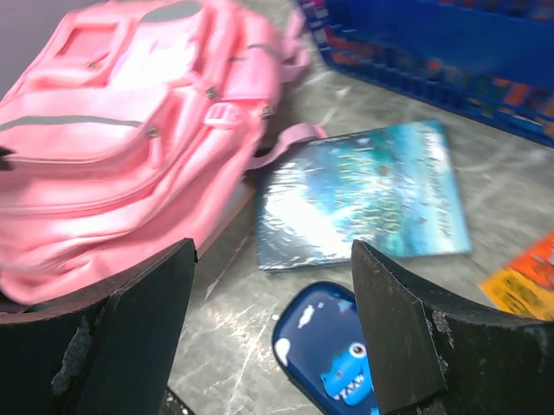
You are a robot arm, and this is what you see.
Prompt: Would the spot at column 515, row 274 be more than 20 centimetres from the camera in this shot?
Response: Yes

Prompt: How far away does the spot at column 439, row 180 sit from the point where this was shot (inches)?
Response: In this image, the depth of the spot at column 439, row 180 is roughly 14.0 inches.

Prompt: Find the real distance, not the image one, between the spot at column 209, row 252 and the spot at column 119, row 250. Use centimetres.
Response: From the spot at column 209, row 252 to the spot at column 119, row 250 it is 12.5 centimetres.

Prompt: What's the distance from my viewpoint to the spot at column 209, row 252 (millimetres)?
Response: The camera is separated from the spot at column 209, row 252 by 424 millimetres.

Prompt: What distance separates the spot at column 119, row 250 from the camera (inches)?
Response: From the viewpoint of this photo, the spot at column 119, row 250 is 12.5 inches away.

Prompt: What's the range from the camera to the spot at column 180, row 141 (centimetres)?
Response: The distance from the camera to the spot at column 180, row 141 is 34.7 centimetres.

